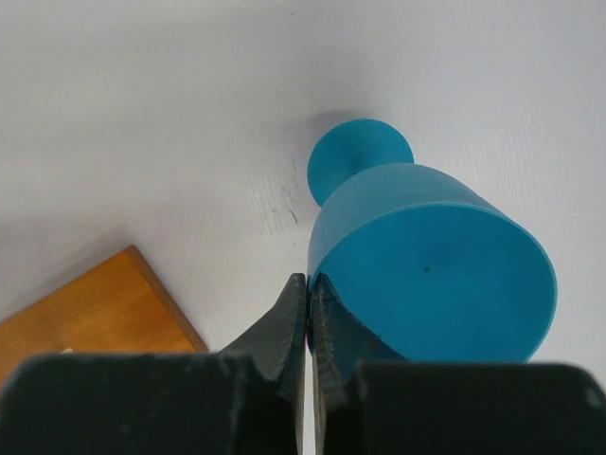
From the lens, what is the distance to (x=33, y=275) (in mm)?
363

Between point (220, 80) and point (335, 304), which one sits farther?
point (220, 80)

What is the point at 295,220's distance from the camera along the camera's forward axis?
34.9 centimetres

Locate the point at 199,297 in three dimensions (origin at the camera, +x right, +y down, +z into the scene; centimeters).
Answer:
(-9.2, 6.2, 36.5)

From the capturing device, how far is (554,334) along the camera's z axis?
1.211ft

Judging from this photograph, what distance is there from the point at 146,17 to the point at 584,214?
0.395m

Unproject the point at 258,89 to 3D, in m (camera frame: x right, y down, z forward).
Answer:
(-0.036, -0.110, 0.327)

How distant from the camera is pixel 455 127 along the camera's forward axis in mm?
330

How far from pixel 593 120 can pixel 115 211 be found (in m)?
0.405

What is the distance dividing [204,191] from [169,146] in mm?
45

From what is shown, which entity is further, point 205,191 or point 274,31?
point 205,191

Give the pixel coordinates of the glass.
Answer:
(428, 261)

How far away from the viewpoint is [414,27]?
0.315m

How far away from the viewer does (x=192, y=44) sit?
12.61 inches

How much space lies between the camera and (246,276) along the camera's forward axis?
36.0cm

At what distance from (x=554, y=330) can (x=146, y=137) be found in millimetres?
399

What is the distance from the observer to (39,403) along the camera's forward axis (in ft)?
0.103
